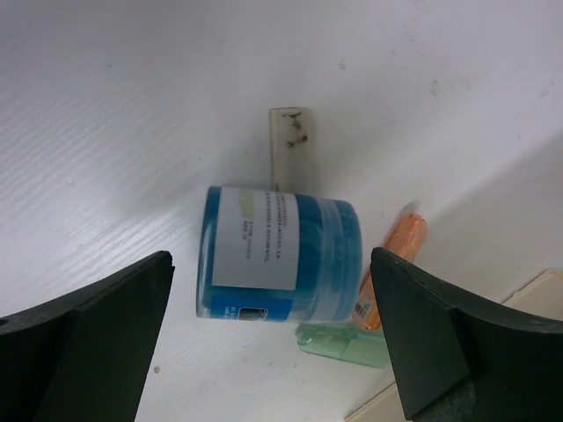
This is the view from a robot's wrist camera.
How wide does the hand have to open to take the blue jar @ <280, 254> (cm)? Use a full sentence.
A grasp on the blue jar @ <280, 254> requires a jaw opening of about 7.0cm.
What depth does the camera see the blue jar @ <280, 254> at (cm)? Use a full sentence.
In camera coordinates, the blue jar @ <280, 254> has a depth of 14.6cm.
